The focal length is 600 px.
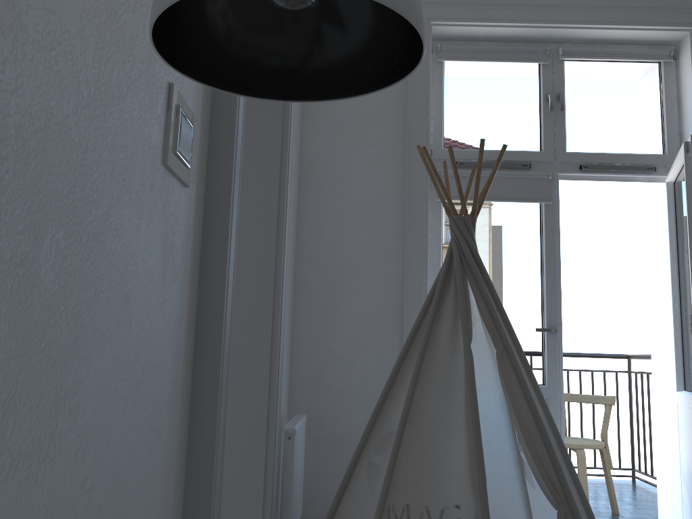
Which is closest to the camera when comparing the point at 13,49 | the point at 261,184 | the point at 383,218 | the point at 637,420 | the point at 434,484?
the point at 13,49

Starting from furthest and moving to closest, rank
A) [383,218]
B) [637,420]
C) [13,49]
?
[637,420] > [383,218] > [13,49]

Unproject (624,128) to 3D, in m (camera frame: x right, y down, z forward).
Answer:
(1.40, -0.68, 3.01)

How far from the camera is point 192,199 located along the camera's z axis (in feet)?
3.44

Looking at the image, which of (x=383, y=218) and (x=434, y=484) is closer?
(x=434, y=484)

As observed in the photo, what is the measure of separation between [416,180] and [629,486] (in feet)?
10.7

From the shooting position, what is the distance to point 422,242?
276cm

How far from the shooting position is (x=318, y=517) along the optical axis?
2.62 meters

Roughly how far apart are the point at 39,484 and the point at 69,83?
39 centimetres

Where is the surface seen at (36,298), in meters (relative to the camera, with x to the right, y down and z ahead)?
(-0.28, 0.03, 0.54)

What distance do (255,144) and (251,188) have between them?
5.9 inches

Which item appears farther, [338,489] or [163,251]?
[338,489]

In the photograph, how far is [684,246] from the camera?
268cm

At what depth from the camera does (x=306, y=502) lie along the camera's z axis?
2629 mm

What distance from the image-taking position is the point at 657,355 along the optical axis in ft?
10.3

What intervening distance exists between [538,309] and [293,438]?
144 cm

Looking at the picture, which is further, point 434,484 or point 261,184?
point 261,184

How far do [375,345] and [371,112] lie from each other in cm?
112

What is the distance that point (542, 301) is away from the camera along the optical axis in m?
2.88

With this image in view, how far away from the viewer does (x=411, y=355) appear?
2090mm

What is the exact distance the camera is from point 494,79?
3056 mm

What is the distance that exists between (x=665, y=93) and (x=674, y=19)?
35 centimetres

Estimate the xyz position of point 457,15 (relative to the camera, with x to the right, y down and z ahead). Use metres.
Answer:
(0.54, -1.22, 2.93)
